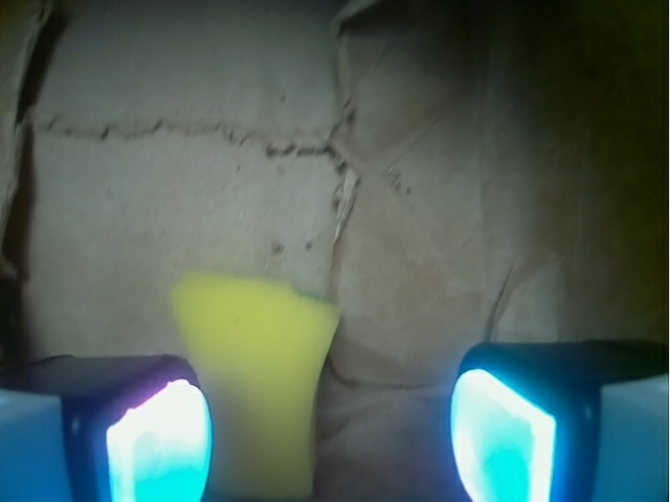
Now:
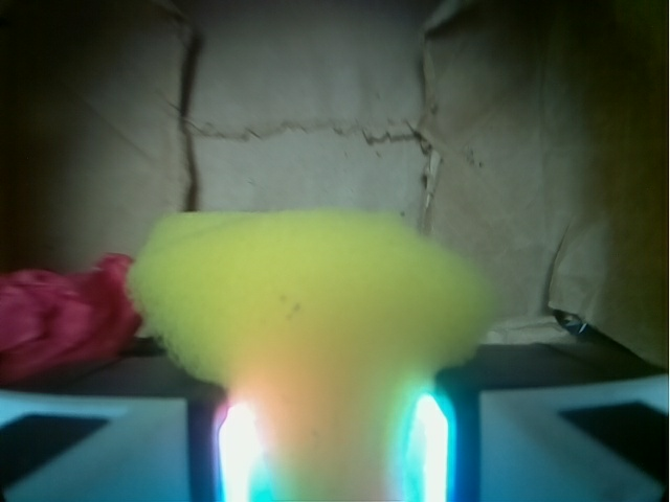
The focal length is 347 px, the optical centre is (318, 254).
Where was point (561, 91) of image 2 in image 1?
[503, 108]
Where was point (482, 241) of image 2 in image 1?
[407, 285]
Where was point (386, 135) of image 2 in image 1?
[292, 147]
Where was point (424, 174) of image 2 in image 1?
[336, 197]
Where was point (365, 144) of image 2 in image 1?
[264, 156]
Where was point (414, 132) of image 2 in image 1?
[325, 145]
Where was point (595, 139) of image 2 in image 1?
[543, 166]
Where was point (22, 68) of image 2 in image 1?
out of view
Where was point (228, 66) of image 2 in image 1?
[94, 47]
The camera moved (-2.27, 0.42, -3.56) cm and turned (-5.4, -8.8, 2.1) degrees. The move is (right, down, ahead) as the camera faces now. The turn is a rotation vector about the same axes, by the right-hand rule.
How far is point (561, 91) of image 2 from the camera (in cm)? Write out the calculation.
Match in image 1: (503, 108)
Lens distortion: too large to triangulate
Depth ≈ 13.7 cm
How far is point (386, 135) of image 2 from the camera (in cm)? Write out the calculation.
Match in image 1: (292, 147)
Lens distortion: small
With the camera's turn undone = (292, 147) rotated by (5.4, 8.8, -2.1) degrees = (341, 110)
Parallax in x = 341 - 386 = -45 px
Pixels from centre = 341 - 318 = 23 px
Depth = (focal length × move right - pixels from centre × move ahead) / parallax = (347 × (-2.27) - 23 × (-3.56)) / (-45) = (-787.69 - (-81.88)) / (-45) = -705.81 / (-45) = 15.7 cm
